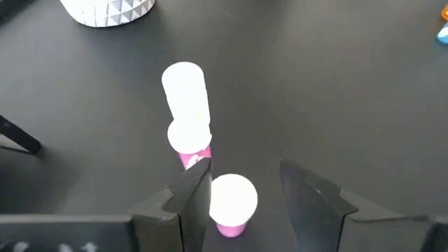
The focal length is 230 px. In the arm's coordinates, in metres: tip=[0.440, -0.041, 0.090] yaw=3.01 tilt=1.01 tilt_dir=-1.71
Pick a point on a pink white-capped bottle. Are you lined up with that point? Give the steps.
Pink white-capped bottle: pixel (231, 204)
Going straight down, the gripper lands at: (244, 183)
Offset right in the picture ≈ -0.008 m
Offset up in the picture ≈ -0.011 m
Picture right, in the arm's axes = (cos(yaw), sin(yaw)) = (cos(3.01), sin(3.01)) = (-0.991, 0.131)
Picture up, in the arm's axes = (-sin(yaw), cos(yaw)) = (-0.131, -0.991)
Move = offset right · picture right + offset up · picture up = -0.008 · (-0.991, 0.131) + (-0.011) · (-0.131, -0.991) = (0.009, 0.010) m
Target = tip + move = (0.440, -0.041) + (0.009, 0.010) = (0.449, -0.031) m
Distance to move = √(0.009² + 0.010²) = 0.013 m
Lined up (within 0.02 m)? 0.013 < 0.02, so yes
